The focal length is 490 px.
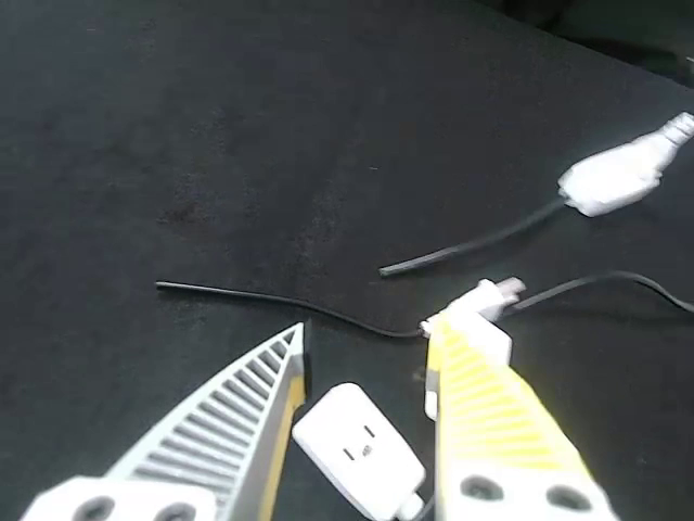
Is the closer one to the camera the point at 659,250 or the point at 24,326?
the point at 24,326

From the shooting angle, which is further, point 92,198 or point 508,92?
point 508,92

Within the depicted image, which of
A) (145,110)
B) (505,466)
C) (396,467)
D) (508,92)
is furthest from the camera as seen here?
(508,92)

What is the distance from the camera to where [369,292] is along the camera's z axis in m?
0.244

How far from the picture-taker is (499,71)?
1.125 ft

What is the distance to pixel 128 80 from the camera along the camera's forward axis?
0.907ft

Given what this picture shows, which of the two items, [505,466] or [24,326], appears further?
[24,326]

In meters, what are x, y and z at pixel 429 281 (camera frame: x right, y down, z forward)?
(0.048, 0.014, 0.253)

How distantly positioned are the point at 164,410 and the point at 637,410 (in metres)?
0.221

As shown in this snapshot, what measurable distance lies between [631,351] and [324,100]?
0.219m

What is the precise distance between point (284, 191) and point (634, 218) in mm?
213

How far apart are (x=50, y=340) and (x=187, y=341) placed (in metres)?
0.054

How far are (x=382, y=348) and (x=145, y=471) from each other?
15.9 cm

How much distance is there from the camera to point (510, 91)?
1.100 ft

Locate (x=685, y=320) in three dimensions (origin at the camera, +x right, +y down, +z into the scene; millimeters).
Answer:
(194, 37, 273)

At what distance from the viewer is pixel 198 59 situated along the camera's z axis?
29.4cm

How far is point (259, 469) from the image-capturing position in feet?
0.292

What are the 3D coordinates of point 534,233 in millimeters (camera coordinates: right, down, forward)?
(113, -12, 281)

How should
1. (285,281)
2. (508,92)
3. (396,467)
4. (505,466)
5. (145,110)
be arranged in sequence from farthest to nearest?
(508,92) → (145,110) → (285,281) → (396,467) → (505,466)

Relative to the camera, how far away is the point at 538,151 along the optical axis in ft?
1.028

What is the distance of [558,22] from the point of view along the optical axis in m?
0.448

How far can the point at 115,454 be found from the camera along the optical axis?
190mm

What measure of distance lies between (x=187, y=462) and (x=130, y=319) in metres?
0.147
